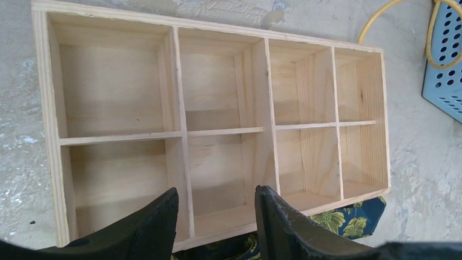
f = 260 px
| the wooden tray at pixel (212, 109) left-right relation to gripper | Left |
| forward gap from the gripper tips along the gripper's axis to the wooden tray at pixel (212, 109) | 111 millimetres |
